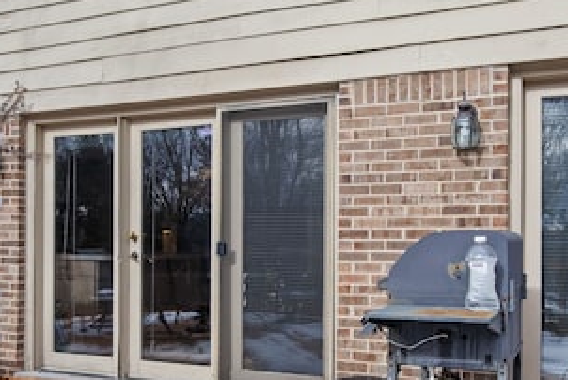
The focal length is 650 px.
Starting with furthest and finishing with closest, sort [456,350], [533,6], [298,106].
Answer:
[298,106]
[533,6]
[456,350]

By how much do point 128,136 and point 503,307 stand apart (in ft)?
10.6

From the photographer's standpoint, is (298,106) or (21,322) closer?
(298,106)

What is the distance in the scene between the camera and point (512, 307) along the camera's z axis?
263cm

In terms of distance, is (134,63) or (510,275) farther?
(134,63)

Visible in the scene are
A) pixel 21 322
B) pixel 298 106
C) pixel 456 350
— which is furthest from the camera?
pixel 21 322

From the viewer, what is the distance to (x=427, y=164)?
3.62 m

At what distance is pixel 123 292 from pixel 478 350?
295cm

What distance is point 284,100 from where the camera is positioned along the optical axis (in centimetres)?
420

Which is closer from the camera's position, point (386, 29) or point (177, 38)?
point (386, 29)

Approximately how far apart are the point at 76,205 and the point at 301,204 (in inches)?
74.8

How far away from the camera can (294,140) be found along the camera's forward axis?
4.19m

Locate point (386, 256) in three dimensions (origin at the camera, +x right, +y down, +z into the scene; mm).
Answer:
(596, 388, 3681)

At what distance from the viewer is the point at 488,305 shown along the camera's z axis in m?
2.55

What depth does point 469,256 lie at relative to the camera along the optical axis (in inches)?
105

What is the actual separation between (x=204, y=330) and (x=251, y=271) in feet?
1.81

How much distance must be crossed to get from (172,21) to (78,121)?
1.11 metres

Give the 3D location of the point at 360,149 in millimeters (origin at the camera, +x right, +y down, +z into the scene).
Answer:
(456, -233, 3833)

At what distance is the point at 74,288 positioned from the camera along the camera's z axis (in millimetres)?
4986

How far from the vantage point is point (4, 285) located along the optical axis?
511 cm

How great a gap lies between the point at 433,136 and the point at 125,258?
243 centimetres

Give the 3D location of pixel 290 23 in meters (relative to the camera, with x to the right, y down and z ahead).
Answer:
(0.05, -1.02, 4.13)

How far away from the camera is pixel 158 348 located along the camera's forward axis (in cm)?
462
